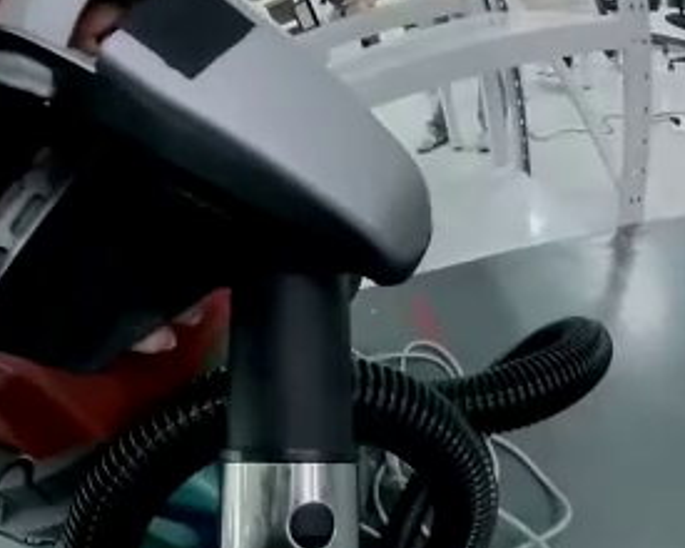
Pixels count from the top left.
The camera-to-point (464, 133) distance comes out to 205.1 cm.
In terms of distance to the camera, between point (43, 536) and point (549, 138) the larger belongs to point (549, 138).
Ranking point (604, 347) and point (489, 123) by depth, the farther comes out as point (489, 123).
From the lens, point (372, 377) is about 15.8 cm away.
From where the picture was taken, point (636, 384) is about 42.3 cm away.
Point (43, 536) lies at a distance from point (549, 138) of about 221.2 cm.
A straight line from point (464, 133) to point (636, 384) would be 187.6 cm long.
